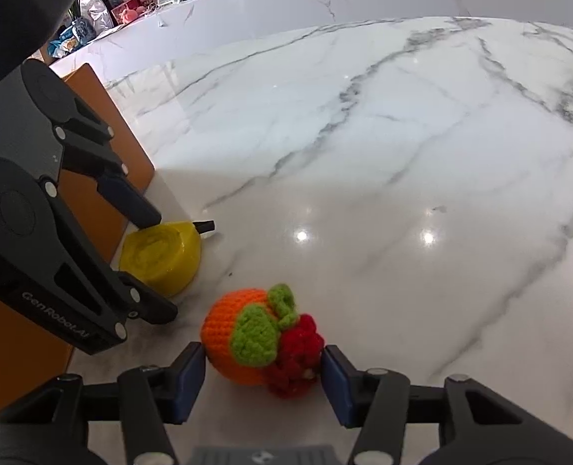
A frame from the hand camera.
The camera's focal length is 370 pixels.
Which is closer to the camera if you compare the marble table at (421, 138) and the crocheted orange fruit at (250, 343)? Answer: the crocheted orange fruit
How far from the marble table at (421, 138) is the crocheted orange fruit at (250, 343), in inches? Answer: around 7.7 in
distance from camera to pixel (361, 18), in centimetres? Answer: around 139.6 cm
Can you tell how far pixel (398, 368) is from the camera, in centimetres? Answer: around 15.4 cm
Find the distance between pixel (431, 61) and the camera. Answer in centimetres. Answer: around 31.9 cm
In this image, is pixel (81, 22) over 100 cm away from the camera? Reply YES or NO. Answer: YES
